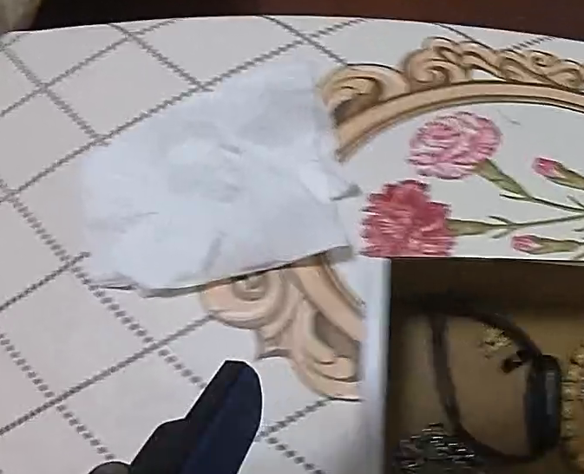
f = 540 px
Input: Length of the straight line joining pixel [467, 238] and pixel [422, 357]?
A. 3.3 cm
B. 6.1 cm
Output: B
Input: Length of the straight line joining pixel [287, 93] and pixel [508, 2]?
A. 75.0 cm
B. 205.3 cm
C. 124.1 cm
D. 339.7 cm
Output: A
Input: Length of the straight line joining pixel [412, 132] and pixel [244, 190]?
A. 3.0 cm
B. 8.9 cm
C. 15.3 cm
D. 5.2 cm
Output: B
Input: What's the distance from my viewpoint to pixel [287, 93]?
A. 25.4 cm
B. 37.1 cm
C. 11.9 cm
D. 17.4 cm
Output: A
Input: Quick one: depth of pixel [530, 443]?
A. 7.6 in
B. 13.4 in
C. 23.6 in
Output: A
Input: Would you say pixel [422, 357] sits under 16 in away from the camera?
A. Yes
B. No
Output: A
